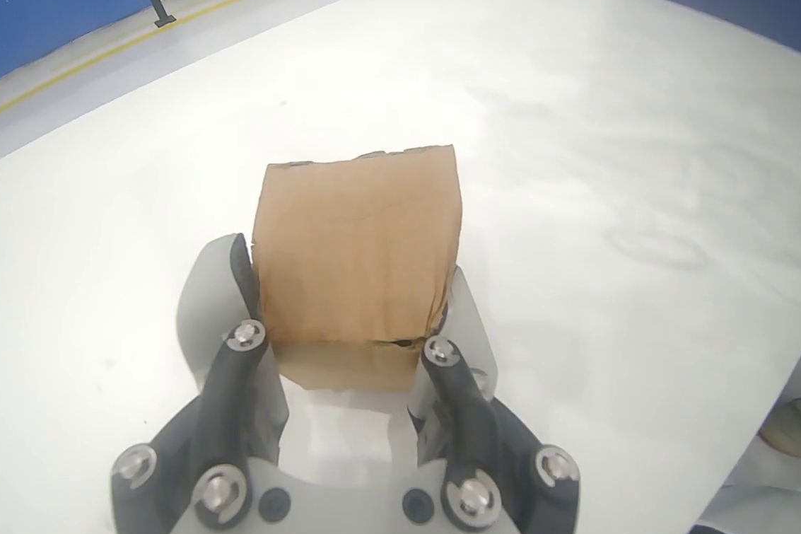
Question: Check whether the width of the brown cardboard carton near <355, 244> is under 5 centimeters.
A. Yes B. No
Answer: B

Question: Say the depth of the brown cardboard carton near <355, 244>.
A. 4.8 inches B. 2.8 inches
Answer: A

